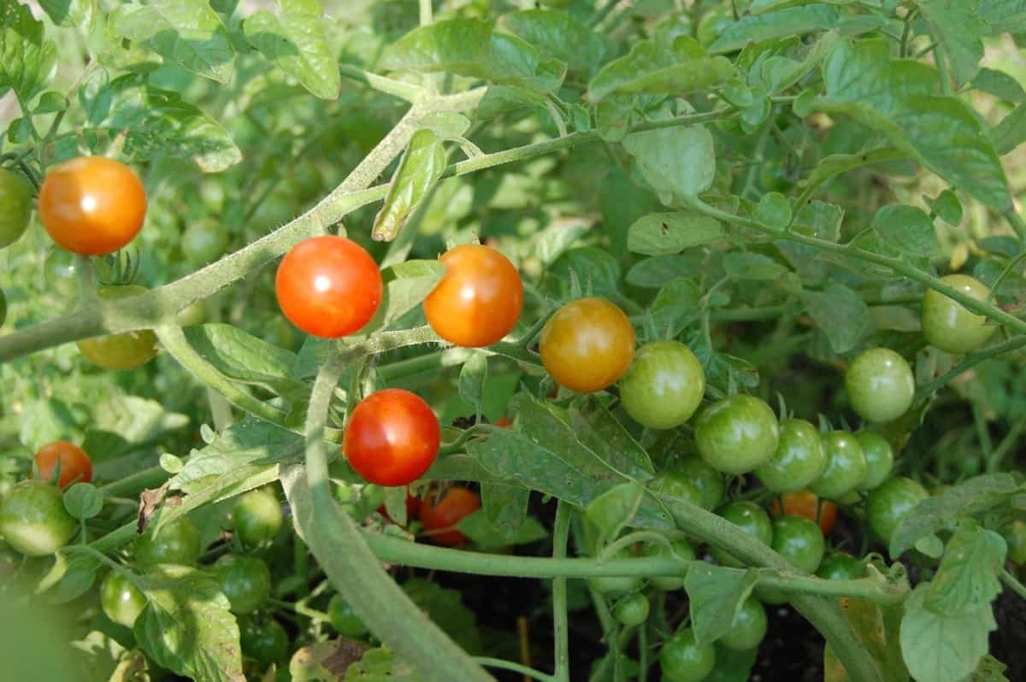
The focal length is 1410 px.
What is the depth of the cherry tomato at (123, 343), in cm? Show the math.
Endpoints: (117, 285), (117, 370)
Actual span: about 2.4 cm
Apparent span = 370 - 285 = 85 px
Depth = focal length * actual span / apparent span = 1410 * 2.4 / 85 = 39.8 cm
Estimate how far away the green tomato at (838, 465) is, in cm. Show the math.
Endpoints: (835, 430), (835, 500)
Actual span: about 2.1 cm
Apparent span = 500 - 430 = 70 px
Depth = focal length * actual span / apparent span = 1410 * 2.1 / 70 = 42.3 cm
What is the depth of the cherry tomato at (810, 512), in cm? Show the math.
Endpoints: (774, 499), (834, 526)
Actual span: about 2.2 cm
Apparent span = sqrt((834 - 774)^2 + (526 - 499)^2) = 66 px
Depth = focal length * actual span / apparent span = 1410 * 2.2 / 66 = 47.0 cm
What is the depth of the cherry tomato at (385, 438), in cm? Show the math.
Endpoints: (342, 436), (441, 436)
Actual span: about 2.4 cm
Apparent span = 441 - 342 = 99 px
Depth = focal length * actual span / apparent span = 1410 * 2.4 / 99 = 34.2 cm
